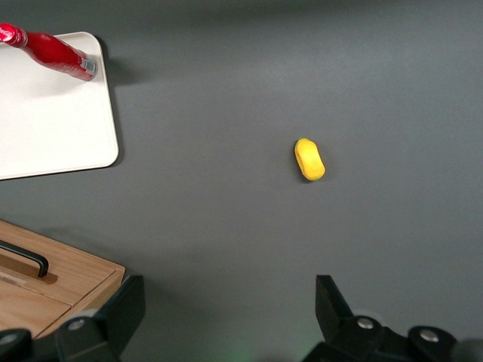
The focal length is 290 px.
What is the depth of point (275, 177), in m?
0.60
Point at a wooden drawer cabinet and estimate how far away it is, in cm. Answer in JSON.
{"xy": [46, 286], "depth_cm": 49.1}
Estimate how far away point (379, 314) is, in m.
0.64
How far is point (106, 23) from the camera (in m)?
0.56
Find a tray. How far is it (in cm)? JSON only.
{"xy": [46, 127], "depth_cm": 59.1}
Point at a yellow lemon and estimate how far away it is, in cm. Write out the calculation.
Pixel: (309, 159)
Edges: (300, 138), (316, 180)
Span in pixels = √((316 - 300)² + (180 - 138)²) = 45 px
Physical span ≈ 8.8 cm
Distance = focal length × physical span / span in pixels = 290 × 8.8 / 45 = 56.7 cm
